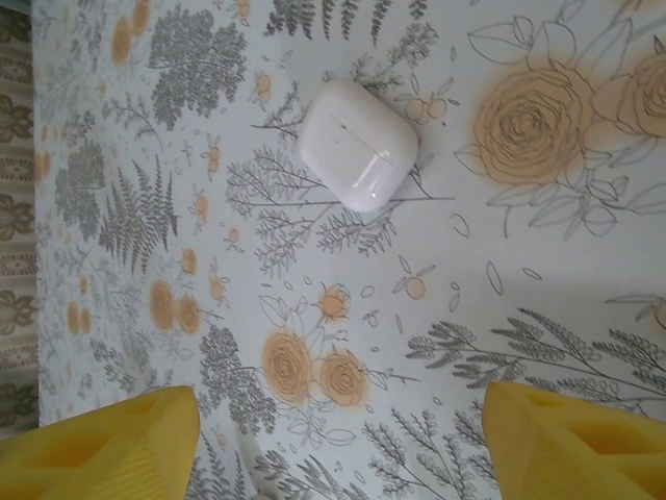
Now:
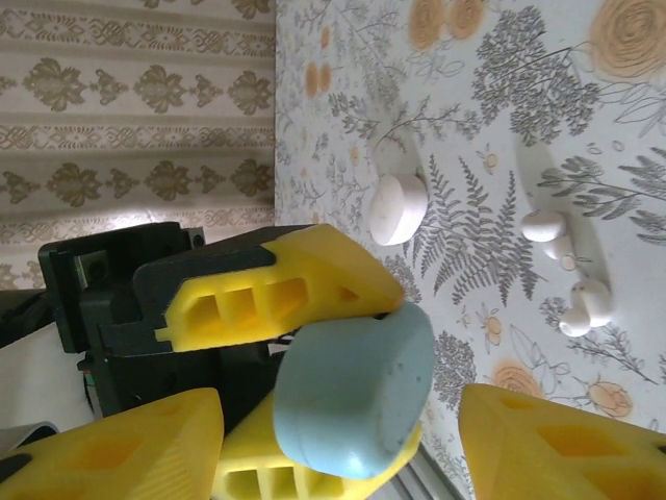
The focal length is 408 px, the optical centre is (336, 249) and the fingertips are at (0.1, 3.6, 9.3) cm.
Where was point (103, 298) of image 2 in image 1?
out of view
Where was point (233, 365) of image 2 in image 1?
out of view
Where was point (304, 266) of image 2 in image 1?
out of view
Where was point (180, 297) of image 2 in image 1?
out of view
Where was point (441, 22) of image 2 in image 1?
[173, 314]
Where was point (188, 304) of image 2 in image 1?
out of view
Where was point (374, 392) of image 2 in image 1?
out of view
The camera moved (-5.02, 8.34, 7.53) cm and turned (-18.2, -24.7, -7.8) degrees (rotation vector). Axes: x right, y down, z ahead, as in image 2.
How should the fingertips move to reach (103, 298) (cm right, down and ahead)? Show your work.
In image 1: out of view, so can't triangulate
Depth by eye: about 11.2 cm
Right of the camera = (x - centre x) * depth / focal length = (103 - 336) * 11.2 / 408 = -6.4 cm
Down from the camera = (y - centre y) * depth / focal length = (298 - 249) * 11.2 / 408 = 1.3 cm
Offset = (right, down, depth) - fingertips = (-6.4, 1.3, 11.2) - (0.1, 3.6, 9.3) = (-6.5, -2.3, 1.9) cm
Between the fingers? no
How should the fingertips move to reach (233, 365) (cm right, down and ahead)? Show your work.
In image 1: out of view, so can't triangulate
Depth by eye: about 16.1 cm
Right of the camera = (x - centre x) * depth / focal length = (233 - 336) * 16.1 / 408 = -4.1 cm
Down from the camera = (y - centre y) * depth / focal length = (365 - 249) * 16.1 / 408 = 4.6 cm
Offset = (right, down, depth) - fingertips = (-4.1, 4.6, 16.1) - (0.1, 3.6, 9.3) = (-4.2, 1.0, 6.8) cm
Between the fingers? no
